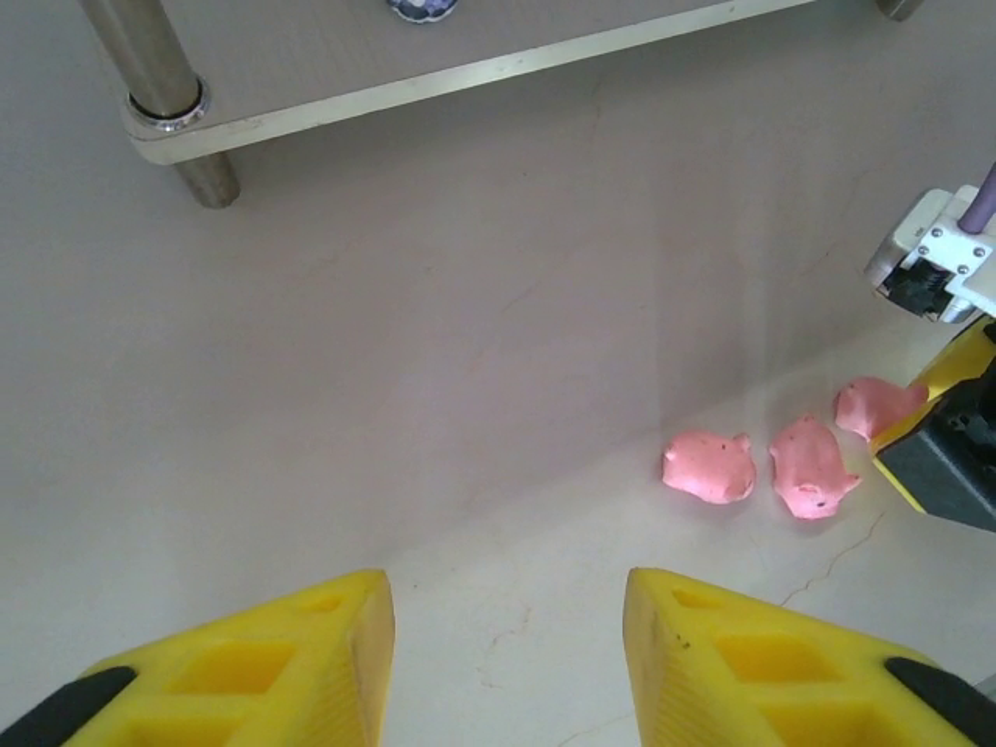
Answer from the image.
Prompt: If you push the pink pig toy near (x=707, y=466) toward the centre of the photo, on which side of it are you, left or right?
Response: right

Prompt: Which half of a non-mirrored copy of this photo contains the pink pig toy, right or left?
Response: right

